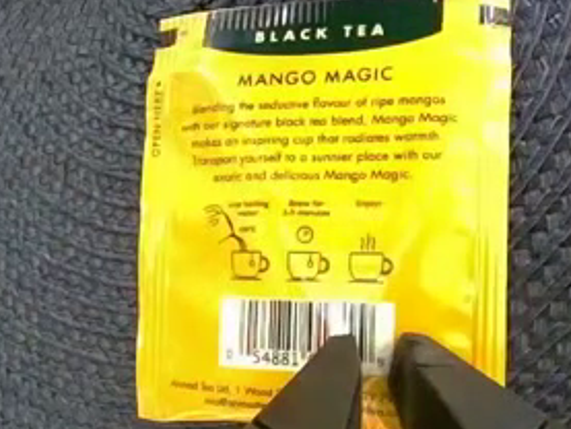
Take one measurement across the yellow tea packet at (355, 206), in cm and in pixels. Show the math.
True span: about 6.1 cm
Edge pixels: (139, 206), (508, 206)
Span in pixels = 508 - 139 = 369 px
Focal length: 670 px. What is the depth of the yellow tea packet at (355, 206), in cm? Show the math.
Distance = focal length * true span / span in pixels = 670 * 6.1 / 369 = 11.1 cm
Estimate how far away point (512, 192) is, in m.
0.10
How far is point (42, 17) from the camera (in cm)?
13.3
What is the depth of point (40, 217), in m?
0.13
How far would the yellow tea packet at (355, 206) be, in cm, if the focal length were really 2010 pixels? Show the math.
Distance = focal length * true span / span in pixels = 2010 * 6.1 / 369 = 33.2 cm
